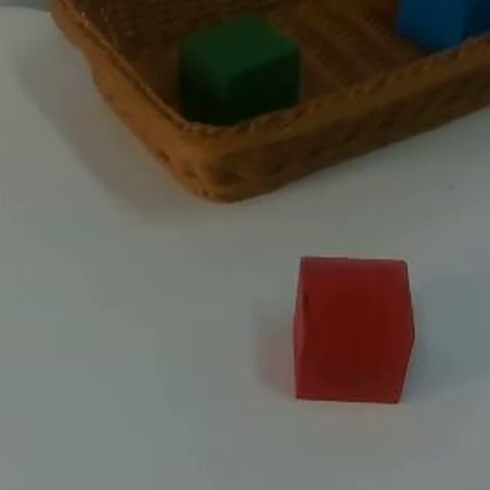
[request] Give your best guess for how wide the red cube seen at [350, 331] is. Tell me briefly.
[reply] Looks like 5.2cm.
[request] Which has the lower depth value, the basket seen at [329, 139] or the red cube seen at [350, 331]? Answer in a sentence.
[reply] That would be the red cube.
